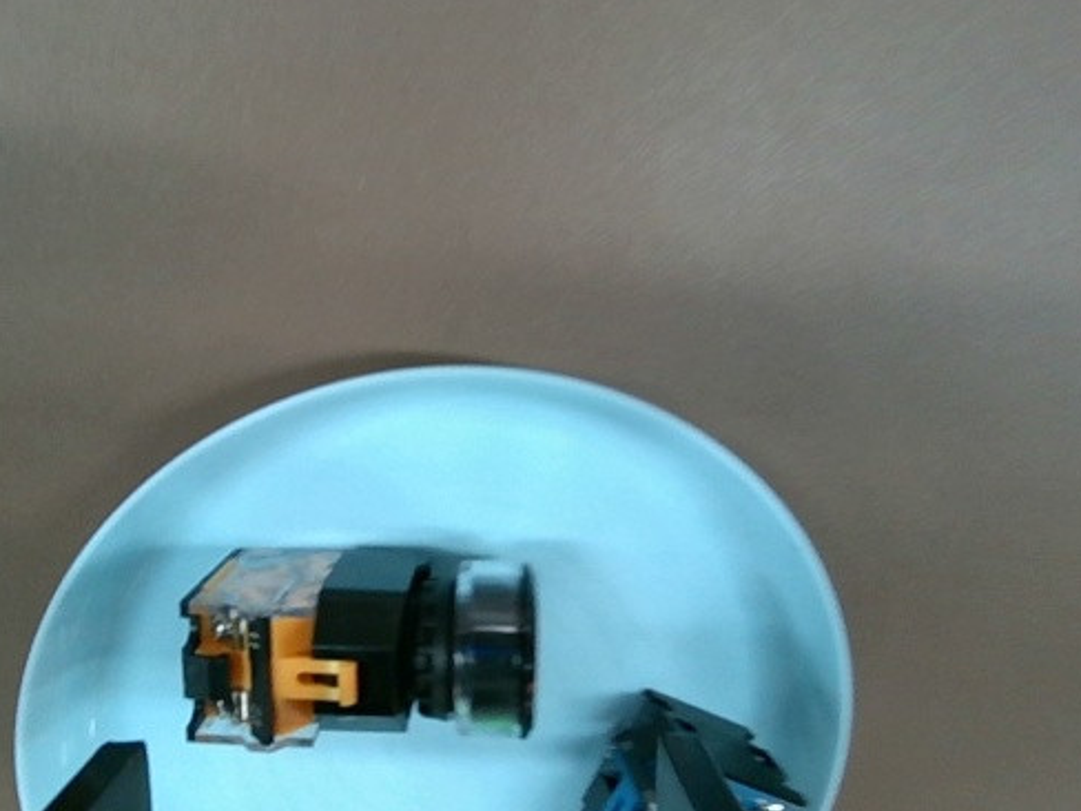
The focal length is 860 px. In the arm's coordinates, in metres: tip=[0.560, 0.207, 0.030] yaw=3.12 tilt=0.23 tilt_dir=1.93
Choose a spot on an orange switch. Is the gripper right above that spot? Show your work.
Orange switch: at (355, 643)
Going straight down, the gripper lands at: (408, 738)
Error right in the image ≈ -0.009 m
Error up in the image ≈ 0.024 m
Image right, in the arm's axes = (cos(yaw), sin(yaw)) = (cos(3.12), sin(3.12)) = (-1.000, 0.022)
Image up, in the arm's axes = (-sin(yaw), cos(yaw)) = (-0.022, -1.000)
Move = error right × image right + error up × image up = -0.009 × (-1.000, 0.022) + 0.024 × (-0.022, -1.000) = (0.008, -0.024) m
New position = tip + move = (0.560, 0.207) + (0.008, -0.024) = (0.568, 0.183) m
Distance to move = √(0.008² + (-0.024)²) = 0.025 m
Lined up (within 0.02 m)? 0.025 ≥ 0.02, so no
